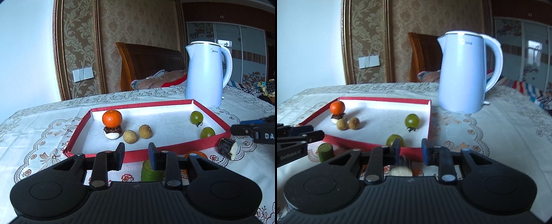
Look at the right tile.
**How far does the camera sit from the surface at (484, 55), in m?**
about 0.313m

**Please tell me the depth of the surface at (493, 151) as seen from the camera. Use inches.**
about 8.6in

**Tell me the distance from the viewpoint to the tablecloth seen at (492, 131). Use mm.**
about 274mm

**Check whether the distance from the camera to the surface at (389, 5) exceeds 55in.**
no

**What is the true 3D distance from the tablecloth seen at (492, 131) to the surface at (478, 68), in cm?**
about 17.4cm

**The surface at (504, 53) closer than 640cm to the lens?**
yes

